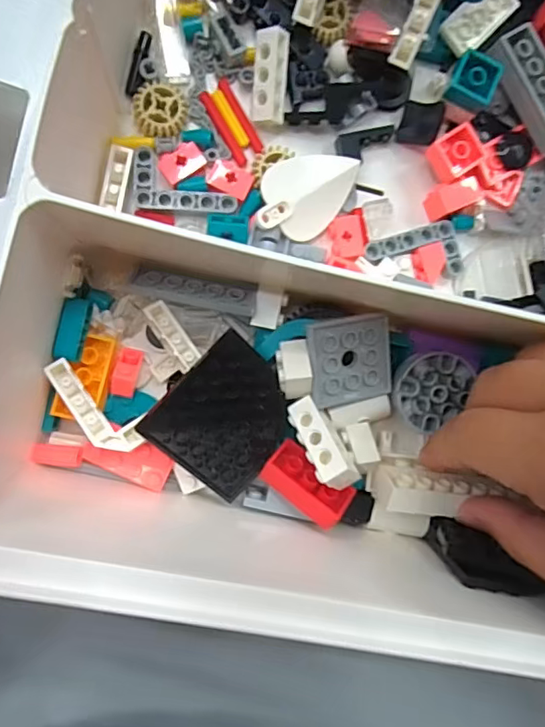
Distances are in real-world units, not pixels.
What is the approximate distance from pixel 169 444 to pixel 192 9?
16.5 cm

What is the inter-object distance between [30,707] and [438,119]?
0.289 m

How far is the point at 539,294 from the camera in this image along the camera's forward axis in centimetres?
21.1

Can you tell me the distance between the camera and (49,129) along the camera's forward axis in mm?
136

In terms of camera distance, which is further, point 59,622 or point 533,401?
point 59,622

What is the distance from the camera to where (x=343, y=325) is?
0.603 feet

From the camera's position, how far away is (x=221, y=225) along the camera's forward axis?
19.7 cm

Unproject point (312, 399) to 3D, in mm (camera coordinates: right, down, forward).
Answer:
(15, 13, 187)

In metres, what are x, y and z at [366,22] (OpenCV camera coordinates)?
(0.037, -0.135, 0.204)

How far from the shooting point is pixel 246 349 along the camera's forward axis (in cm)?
17.8

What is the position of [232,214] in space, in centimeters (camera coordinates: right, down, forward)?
(-1.5, -5.8, 19.9)

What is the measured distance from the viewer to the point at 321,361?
0.184 meters

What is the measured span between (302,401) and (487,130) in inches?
5.61

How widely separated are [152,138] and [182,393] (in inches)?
3.98

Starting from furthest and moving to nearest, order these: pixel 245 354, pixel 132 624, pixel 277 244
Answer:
pixel 132 624, pixel 277 244, pixel 245 354

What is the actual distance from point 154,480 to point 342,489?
69mm

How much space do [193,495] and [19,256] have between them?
10.6 centimetres

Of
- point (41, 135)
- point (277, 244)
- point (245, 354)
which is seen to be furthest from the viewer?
point (277, 244)

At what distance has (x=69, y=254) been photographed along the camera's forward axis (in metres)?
0.174

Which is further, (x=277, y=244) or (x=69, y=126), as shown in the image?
(x=277, y=244)

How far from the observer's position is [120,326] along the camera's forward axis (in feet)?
0.632

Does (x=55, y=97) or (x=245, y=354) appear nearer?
(x=55, y=97)

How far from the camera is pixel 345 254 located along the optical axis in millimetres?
204
